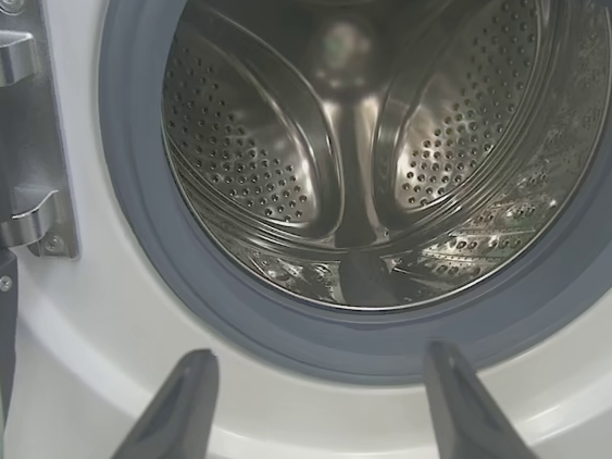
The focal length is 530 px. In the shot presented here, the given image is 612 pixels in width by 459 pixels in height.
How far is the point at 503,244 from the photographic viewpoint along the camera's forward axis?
0.606 m

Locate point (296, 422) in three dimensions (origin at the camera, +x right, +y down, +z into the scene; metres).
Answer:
(-0.008, 0.141, 0.377)

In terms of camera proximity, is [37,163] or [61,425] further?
[61,425]

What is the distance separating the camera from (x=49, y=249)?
0.992ft

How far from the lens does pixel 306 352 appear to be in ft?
1.143

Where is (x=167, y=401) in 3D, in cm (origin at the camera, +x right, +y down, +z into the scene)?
(-2.3, 2.8, 8.5)

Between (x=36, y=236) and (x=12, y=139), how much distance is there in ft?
0.154

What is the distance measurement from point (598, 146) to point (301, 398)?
27.8 cm

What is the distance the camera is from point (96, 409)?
33.4cm

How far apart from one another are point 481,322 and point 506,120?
0.373 metres

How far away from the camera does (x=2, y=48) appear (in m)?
0.237

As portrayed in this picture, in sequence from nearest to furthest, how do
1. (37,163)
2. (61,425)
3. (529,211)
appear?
(37,163) → (61,425) → (529,211)

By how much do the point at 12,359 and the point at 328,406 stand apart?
0.206 m

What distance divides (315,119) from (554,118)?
0.277 metres

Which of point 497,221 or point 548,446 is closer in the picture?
point 548,446

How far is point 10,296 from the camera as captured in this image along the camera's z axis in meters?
0.253

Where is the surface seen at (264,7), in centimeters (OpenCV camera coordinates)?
(-4.2, -22.4, 57.9)

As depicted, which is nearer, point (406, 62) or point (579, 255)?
point (579, 255)

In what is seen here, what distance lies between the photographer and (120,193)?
294mm

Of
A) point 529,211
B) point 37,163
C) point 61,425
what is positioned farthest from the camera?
point 529,211

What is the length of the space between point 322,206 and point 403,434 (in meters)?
0.370

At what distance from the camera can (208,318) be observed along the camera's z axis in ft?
1.091

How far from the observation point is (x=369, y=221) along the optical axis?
28.13 inches
